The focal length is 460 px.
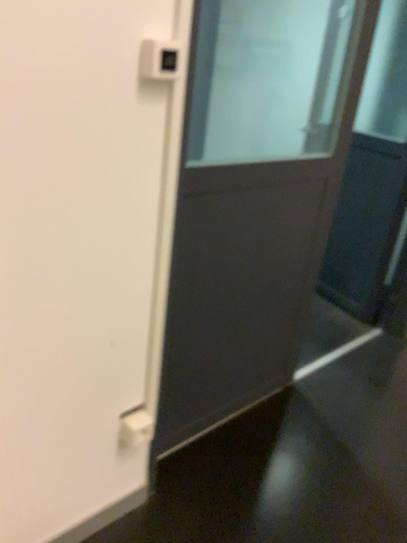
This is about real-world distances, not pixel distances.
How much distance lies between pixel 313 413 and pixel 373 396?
304 mm

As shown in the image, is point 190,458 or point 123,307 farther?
point 190,458

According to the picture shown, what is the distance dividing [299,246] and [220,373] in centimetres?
57

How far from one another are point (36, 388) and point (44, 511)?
0.40 metres

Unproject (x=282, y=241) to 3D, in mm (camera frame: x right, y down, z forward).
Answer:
(290, -87, 1688)

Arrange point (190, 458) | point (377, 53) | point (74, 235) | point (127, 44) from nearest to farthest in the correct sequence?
point (127, 44)
point (74, 235)
point (190, 458)
point (377, 53)

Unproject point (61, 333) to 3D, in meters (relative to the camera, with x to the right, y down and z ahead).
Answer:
(-0.32, 0.15, 1.03)

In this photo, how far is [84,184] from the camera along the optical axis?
933mm

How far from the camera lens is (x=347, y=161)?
2.65 m

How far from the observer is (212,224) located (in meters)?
1.39

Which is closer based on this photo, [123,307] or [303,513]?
[123,307]

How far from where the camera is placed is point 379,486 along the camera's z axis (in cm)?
162

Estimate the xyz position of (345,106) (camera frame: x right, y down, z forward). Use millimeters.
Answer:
(501, -559, 1616)

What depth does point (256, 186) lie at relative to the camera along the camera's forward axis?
4.83 feet

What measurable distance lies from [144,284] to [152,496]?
2.56 ft

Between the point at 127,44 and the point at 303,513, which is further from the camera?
the point at 303,513

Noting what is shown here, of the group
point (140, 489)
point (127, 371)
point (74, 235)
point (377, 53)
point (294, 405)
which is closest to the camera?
point (74, 235)

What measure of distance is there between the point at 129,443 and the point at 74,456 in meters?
0.17

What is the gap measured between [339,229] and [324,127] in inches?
45.2

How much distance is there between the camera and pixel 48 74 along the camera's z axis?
804 millimetres

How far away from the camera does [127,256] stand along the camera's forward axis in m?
1.07

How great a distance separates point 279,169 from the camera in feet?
4.91

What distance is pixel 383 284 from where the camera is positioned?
2.73 metres
